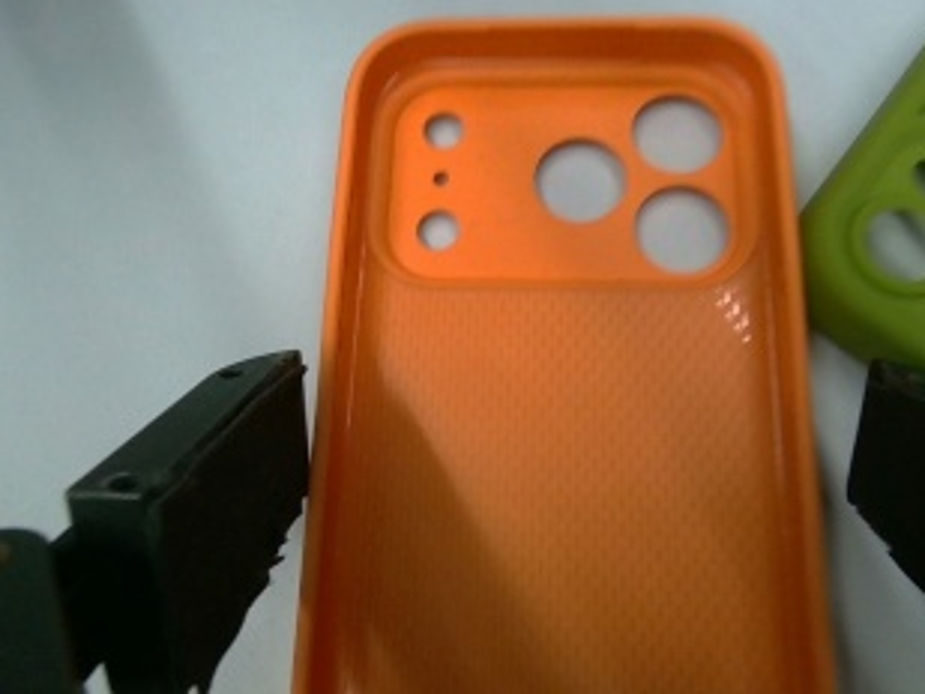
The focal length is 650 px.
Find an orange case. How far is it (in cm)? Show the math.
Location: (564, 545)
Opposite edges: (324, 355), (803, 355)
Size in the image = 803 - 324 = 479 px
Physical size ≈ 7.2 cm
Distance from the camera = focal length · physical size / size in the image = 650 · 7.2 / 479 = 9.8 cm
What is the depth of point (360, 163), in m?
0.108
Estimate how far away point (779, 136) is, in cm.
10.9
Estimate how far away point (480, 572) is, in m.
0.093
